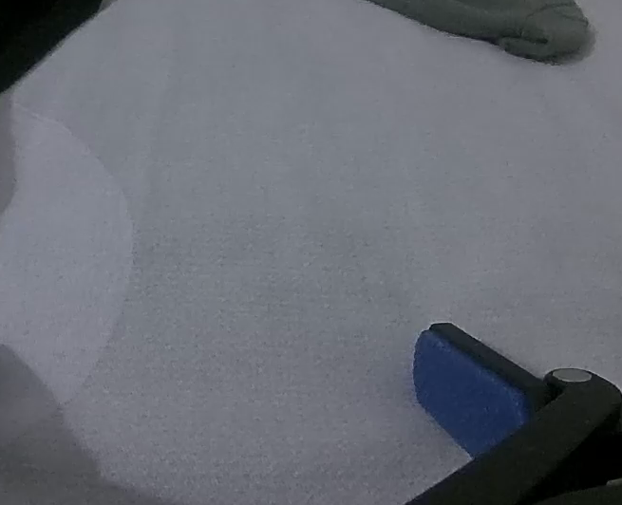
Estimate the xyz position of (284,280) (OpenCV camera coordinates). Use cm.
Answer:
(-0.6, 0.7, 17.5)

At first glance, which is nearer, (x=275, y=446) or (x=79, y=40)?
(x=275, y=446)

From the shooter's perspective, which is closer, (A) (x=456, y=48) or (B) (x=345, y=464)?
(B) (x=345, y=464)

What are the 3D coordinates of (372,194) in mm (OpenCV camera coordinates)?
(18, -17, 208)

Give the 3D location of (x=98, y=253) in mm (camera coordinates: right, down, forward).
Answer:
(-53, 1, 174)

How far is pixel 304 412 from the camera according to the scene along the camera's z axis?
0.475ft

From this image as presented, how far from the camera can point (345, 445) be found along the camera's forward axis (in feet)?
0.459

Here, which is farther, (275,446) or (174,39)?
(174,39)

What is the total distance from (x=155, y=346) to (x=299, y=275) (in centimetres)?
4.2

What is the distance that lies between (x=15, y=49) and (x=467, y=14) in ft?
0.660

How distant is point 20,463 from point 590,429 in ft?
0.330

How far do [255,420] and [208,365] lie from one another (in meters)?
0.018

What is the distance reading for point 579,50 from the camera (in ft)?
1.054

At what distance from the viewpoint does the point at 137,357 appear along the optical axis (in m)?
0.150

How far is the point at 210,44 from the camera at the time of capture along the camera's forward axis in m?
0.277

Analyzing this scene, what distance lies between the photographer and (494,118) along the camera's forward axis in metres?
0.254

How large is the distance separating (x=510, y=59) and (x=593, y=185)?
0.320ft

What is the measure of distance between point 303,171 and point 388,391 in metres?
0.084

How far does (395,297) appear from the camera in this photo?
17.5cm

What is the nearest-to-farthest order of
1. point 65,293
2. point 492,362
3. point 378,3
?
1. point 492,362
2. point 65,293
3. point 378,3

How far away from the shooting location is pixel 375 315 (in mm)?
170

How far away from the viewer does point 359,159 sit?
0.222 m

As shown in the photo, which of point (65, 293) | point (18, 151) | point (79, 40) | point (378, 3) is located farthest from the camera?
point (378, 3)
